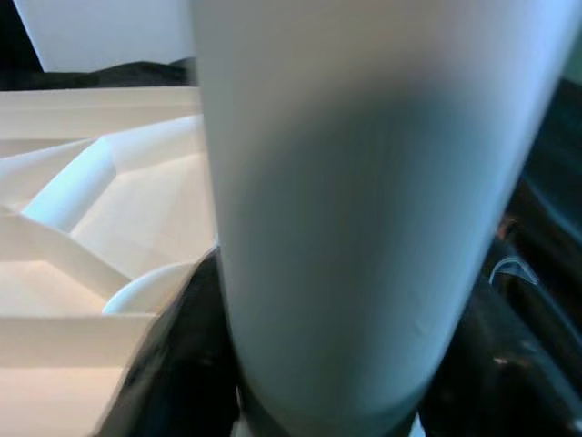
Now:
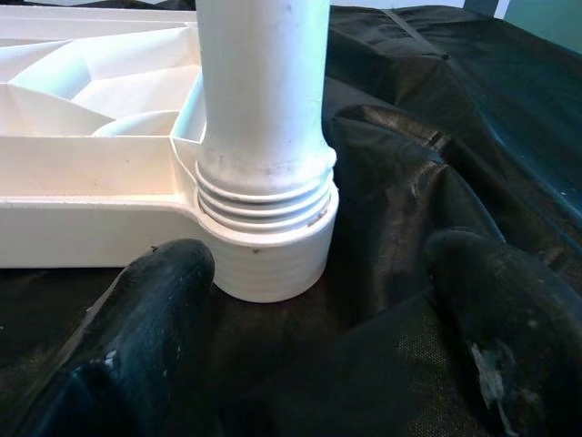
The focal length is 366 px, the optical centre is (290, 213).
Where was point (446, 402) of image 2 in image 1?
on the gripper
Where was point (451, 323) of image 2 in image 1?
on the gripper
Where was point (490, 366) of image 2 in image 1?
on the gripper
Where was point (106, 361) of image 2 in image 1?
on the gripper
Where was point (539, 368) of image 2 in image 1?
on the gripper
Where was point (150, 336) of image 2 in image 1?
on the gripper
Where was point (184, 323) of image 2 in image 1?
on the gripper
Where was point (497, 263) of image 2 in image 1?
on the gripper
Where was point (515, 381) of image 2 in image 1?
on the gripper
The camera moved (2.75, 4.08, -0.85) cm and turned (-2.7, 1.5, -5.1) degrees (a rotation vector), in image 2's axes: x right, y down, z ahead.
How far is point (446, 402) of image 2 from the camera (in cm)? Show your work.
Match in image 1: it moves with the camera, so can't triangulate
Estimated depth ≈ 7.6 cm
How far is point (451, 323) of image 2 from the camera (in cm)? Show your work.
Match in image 1: it moves with the camera, so can't triangulate
Estimated depth ≈ 8.4 cm
